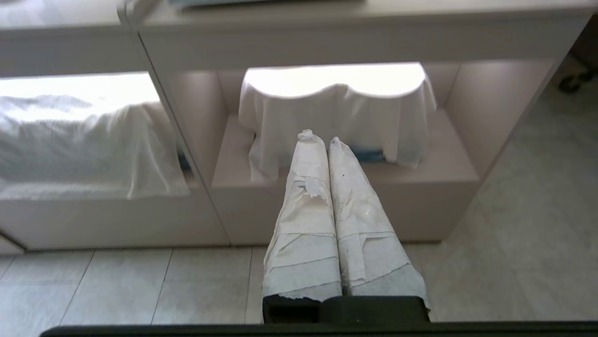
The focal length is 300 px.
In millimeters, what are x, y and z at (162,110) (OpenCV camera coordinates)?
(-392, -168, 864)

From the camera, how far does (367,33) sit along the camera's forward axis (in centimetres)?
56.7

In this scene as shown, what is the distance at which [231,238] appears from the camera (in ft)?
3.842

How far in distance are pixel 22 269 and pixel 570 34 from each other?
73.66 inches

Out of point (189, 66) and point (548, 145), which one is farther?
point (548, 145)

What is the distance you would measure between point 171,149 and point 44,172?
1.408ft

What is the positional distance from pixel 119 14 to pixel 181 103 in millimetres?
231

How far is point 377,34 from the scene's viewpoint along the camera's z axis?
568 mm

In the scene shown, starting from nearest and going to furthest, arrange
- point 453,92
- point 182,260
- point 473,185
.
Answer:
point 473,185 < point 453,92 < point 182,260

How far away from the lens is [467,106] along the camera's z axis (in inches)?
37.82

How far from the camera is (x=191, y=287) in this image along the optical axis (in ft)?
3.763

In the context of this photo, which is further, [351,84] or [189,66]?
[351,84]

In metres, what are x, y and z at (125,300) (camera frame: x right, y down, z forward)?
(-0.650, 0.490, 1.121)

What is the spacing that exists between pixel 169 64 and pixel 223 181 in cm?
41.1

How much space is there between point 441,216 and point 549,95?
1.288 metres

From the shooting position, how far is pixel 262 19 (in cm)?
54.6

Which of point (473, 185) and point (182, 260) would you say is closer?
point (473, 185)

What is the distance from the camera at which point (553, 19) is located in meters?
0.550

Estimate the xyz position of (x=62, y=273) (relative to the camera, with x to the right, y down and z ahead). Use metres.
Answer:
(-0.941, 0.414, 1.191)

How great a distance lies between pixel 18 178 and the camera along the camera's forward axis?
95.9 centimetres

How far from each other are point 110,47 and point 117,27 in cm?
5.6

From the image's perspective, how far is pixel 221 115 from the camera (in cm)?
103.7

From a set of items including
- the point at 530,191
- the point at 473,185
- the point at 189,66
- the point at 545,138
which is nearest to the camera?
the point at 189,66
